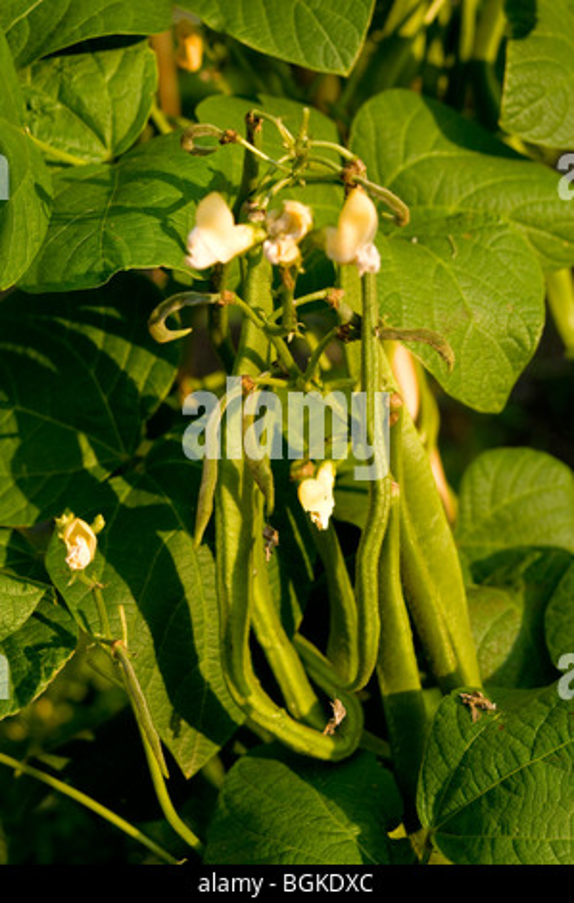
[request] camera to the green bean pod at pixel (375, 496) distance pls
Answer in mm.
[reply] 501 millimetres from the camera.
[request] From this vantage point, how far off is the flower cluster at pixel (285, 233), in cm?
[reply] I'd estimate 45.2 centimetres.
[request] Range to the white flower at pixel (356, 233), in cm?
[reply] About 44.2 centimetres.
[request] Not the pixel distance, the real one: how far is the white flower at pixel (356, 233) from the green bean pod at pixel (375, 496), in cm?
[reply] Roughly 10.1 centimetres in a straight line.
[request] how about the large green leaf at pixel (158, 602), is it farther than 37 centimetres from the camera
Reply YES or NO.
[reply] YES.
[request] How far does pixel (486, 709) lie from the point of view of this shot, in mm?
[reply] It's about 560 millimetres away.
